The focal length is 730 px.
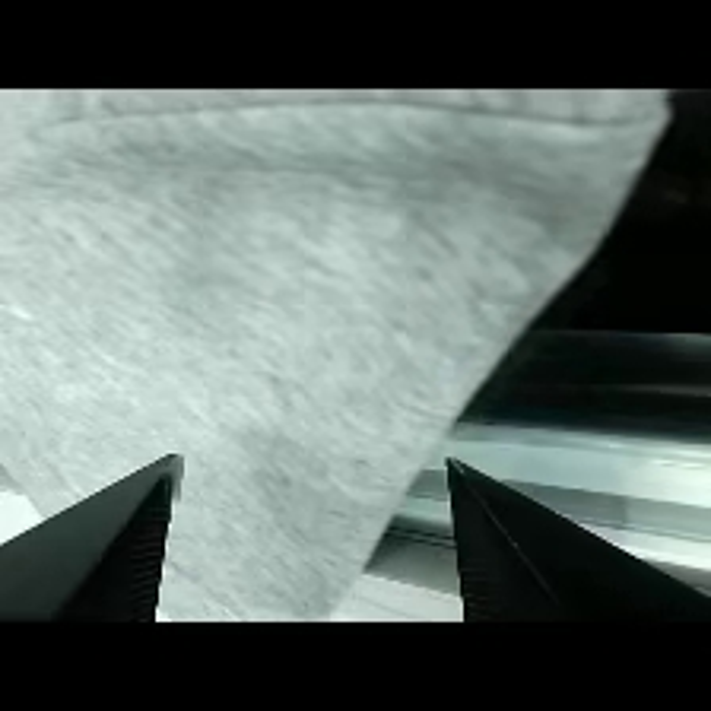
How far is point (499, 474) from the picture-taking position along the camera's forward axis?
13.6cm

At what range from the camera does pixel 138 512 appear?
0.088m
